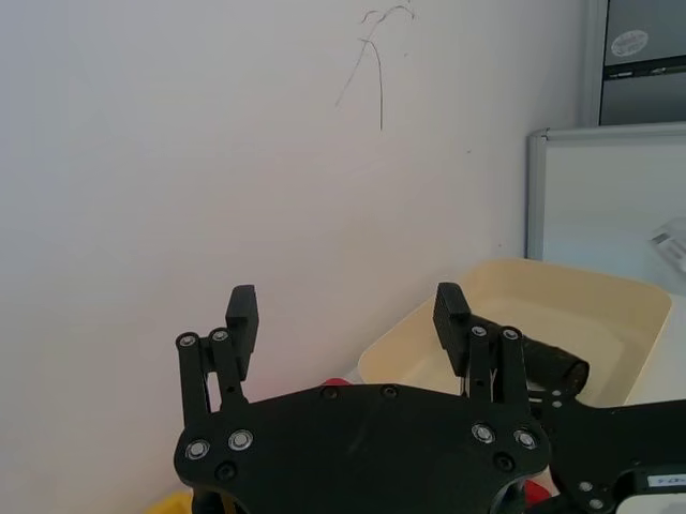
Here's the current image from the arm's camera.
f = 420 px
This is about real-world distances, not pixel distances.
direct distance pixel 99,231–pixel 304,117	0.228m
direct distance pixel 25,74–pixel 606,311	0.694m
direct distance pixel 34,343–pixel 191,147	0.194m
